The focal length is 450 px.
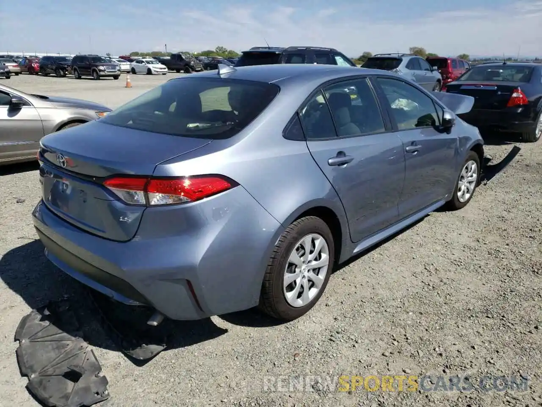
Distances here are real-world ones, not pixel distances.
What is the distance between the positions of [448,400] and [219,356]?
1.31 meters

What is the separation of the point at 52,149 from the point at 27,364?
4.19 ft

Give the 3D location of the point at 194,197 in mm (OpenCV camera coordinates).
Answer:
(-399, -30, 2352)

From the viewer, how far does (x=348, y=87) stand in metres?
3.47

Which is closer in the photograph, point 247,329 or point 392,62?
point 247,329

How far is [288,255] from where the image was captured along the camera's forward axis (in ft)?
9.14

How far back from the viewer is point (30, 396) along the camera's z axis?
2.36 metres

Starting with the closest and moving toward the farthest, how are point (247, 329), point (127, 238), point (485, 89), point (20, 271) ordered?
point (127, 238) < point (247, 329) < point (20, 271) < point (485, 89)

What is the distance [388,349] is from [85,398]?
69.0 inches

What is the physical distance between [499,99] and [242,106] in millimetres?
7048

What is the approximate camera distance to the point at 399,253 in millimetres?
4090

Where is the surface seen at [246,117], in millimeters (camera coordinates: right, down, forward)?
(-152, -540, 2809)

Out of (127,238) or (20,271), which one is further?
(20,271)

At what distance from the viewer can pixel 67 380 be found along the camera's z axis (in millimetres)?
2428

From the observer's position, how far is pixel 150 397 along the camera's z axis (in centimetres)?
239

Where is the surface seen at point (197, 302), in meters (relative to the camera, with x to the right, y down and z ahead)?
(-0.41, 0.54, 2.48)

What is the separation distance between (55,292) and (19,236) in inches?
49.3

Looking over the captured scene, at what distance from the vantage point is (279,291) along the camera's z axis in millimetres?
2801

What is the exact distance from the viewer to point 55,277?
11.6 feet

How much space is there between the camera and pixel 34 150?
20.9 feet

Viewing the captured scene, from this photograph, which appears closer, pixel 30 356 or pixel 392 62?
pixel 30 356

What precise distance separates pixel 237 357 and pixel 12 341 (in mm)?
1413

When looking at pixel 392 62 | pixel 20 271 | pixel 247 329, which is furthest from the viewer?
pixel 392 62
